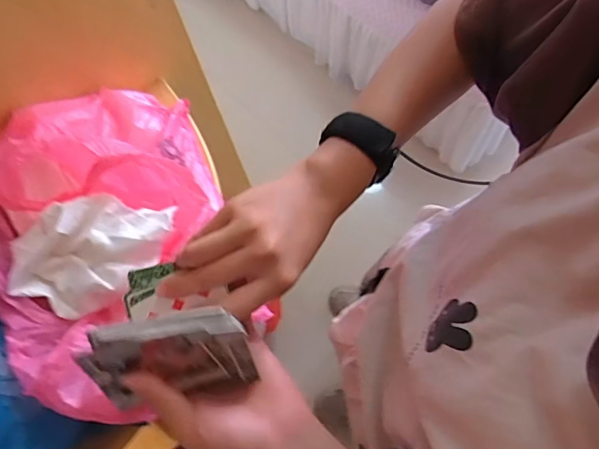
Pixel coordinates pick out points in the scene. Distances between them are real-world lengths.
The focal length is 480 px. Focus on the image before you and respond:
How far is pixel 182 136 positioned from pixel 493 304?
0.561 m

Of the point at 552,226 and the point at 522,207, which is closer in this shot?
the point at 552,226

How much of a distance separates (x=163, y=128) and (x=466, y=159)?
38.73 inches

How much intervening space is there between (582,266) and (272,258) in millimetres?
174

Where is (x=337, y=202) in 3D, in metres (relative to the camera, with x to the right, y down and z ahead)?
(0.028, -0.016, 0.355)

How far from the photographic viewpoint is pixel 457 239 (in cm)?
34.8

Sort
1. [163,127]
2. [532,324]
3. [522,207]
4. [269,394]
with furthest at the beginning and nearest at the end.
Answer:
1. [163,127]
2. [269,394]
3. [522,207]
4. [532,324]

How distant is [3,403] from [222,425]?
1.341ft

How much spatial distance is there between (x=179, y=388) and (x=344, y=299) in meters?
1.073

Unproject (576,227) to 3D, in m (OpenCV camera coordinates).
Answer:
(0.139, 0.002, 0.242)

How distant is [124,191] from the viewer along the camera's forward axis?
0.624 m

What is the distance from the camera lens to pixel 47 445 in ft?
1.869

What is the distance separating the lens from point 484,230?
30.7cm

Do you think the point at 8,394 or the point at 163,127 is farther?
the point at 163,127

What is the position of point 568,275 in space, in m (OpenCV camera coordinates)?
(0.135, 0.026, 0.242)

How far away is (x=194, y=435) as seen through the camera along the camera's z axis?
0.961 ft

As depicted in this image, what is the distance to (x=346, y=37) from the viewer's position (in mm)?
1369

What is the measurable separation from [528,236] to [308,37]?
52.52 inches

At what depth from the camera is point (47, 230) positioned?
568 mm

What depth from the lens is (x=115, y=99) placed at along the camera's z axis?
2.203 feet

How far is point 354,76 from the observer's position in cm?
143.1

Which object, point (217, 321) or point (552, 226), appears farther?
point (217, 321)

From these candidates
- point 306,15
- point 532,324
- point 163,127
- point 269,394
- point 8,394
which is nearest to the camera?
point 532,324
